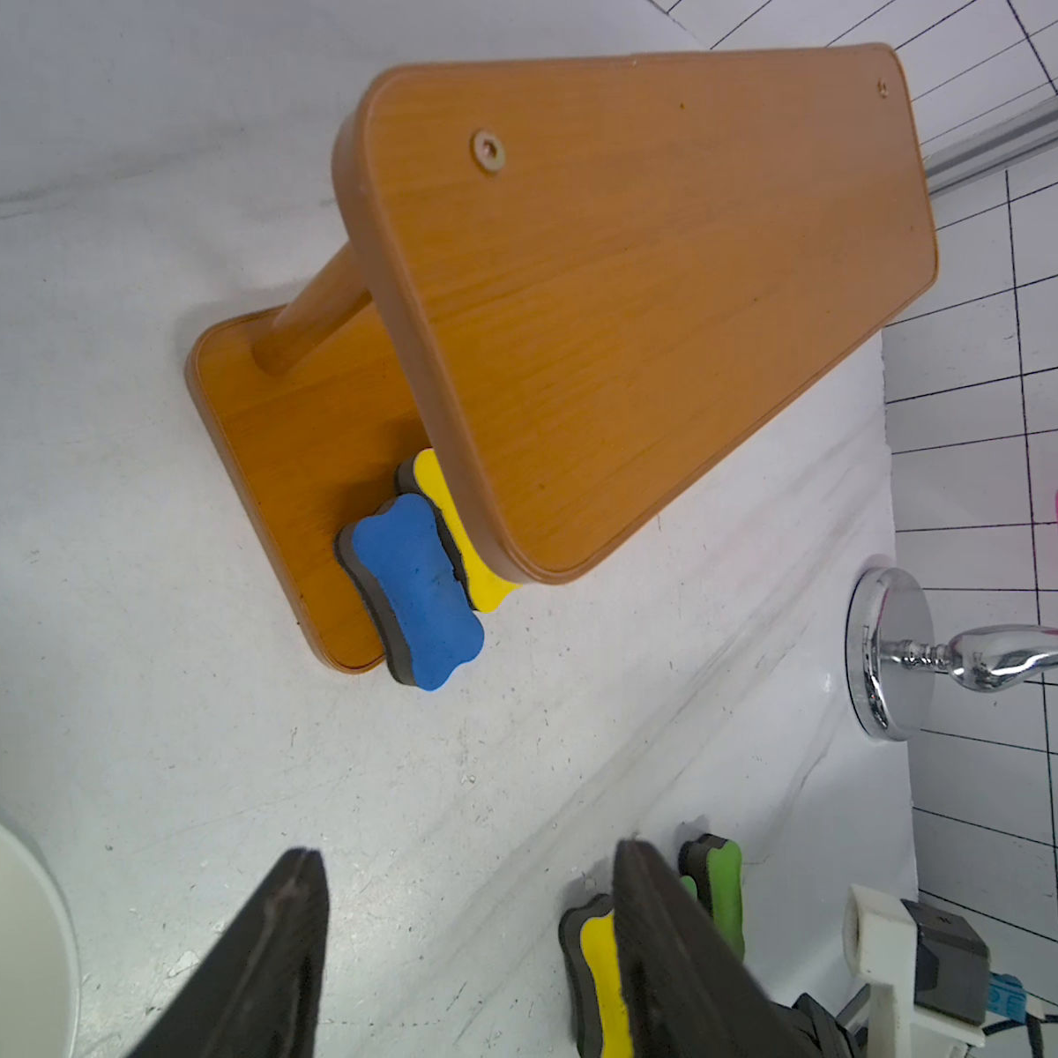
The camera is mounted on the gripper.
At its longest, the blue eraser @ (391, 553) measures roughly 2.7 inches.
Side to side, the width of the blue eraser @ (391, 553) is about 1.5 inches.
